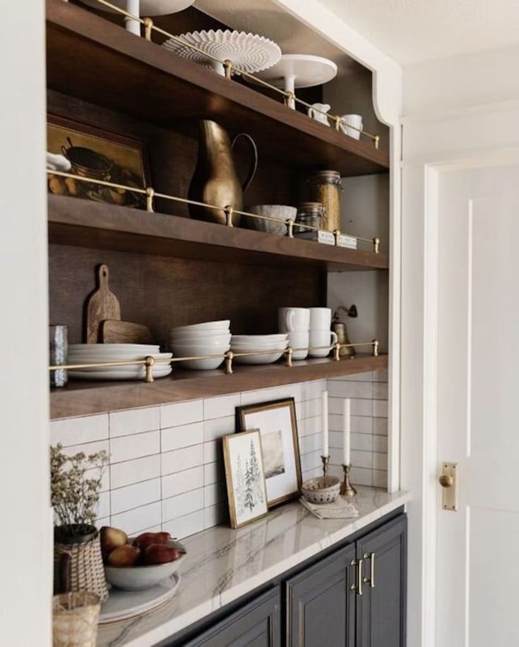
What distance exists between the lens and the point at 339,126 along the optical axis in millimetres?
2340

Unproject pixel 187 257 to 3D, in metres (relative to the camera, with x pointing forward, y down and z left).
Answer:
(1.98, -0.18, 0.20)

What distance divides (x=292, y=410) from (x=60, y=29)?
5.05 ft

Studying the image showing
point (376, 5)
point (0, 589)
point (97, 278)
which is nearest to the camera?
point (0, 589)

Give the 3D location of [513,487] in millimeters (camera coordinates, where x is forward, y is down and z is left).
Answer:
(2453, 555, -862)

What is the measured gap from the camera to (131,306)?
72.5 inches

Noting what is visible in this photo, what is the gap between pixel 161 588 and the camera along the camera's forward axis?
1575 mm

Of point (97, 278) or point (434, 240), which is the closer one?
point (97, 278)

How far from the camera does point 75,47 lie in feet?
4.42

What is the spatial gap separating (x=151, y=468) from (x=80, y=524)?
1.48 feet

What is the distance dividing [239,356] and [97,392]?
1.98 ft

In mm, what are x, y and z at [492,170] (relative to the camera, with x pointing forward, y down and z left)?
(2479, -525, -798)

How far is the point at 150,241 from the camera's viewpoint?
158cm

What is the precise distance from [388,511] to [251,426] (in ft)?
1.84

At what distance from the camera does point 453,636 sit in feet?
8.41

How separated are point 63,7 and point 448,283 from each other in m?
1.71

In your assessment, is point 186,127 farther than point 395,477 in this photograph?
No

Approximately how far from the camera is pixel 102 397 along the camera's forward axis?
4.38 feet

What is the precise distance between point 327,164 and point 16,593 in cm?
195

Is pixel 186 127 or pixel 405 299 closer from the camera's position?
pixel 186 127

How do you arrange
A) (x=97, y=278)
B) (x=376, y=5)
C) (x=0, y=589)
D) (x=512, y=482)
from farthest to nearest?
(x=512, y=482) > (x=376, y=5) > (x=97, y=278) > (x=0, y=589)

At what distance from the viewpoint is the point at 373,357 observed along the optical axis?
2.46 meters

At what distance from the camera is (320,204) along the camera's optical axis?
89.0 inches
